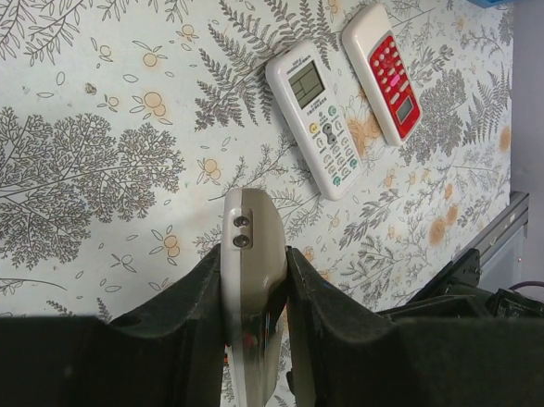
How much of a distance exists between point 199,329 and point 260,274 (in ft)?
0.14

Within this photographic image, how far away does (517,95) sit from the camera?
0.59 metres

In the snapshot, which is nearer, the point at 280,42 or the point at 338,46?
the point at 280,42

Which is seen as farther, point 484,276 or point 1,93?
point 484,276

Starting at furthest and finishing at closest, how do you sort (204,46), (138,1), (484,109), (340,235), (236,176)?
(484,109)
(340,235)
(236,176)
(204,46)
(138,1)

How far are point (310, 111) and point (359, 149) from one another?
0.312 ft

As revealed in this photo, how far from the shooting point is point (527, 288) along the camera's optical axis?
2.366ft

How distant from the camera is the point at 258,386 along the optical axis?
0.489 ft

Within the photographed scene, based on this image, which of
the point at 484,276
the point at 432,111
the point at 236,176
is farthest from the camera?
the point at 484,276

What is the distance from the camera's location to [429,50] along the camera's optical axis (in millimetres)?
408

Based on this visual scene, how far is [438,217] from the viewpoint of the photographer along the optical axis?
48.5 cm

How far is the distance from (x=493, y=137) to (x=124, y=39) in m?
0.53

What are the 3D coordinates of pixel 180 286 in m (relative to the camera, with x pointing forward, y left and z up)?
(0.097, 0.025, -0.022)

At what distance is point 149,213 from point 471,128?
1.475ft

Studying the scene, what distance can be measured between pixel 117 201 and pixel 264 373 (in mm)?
143

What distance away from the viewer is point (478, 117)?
0.51 metres

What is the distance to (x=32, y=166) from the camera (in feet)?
0.64

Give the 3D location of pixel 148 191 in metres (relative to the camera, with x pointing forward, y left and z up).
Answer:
(0.237, 0.081, 0.008)

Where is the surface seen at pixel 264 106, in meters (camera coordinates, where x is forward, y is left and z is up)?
(0.283, 0.006, 0.075)

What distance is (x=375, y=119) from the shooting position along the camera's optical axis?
370 mm

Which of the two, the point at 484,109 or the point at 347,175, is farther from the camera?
the point at 484,109

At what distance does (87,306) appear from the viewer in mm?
224

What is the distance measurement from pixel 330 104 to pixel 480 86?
0.32 metres
